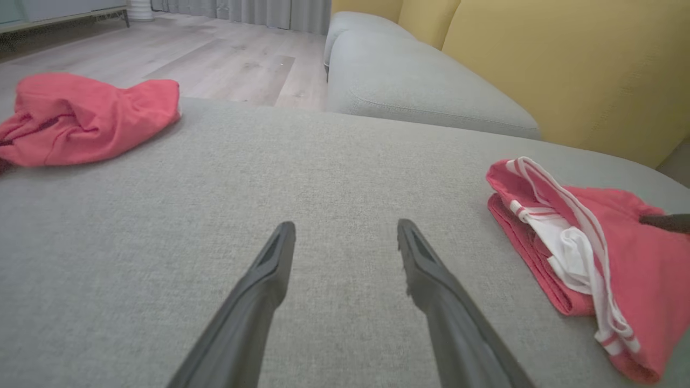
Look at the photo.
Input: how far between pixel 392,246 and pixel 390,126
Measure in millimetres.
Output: ~248 millimetres
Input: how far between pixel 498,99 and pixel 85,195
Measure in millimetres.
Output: ~901 millimetres
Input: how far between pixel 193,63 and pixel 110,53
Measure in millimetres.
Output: ~533 millimetres
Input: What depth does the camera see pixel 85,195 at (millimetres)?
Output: ~211 millimetres
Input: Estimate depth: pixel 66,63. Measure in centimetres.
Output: ~140.9 centimetres
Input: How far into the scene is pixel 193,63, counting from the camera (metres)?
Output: ~1.694 metres
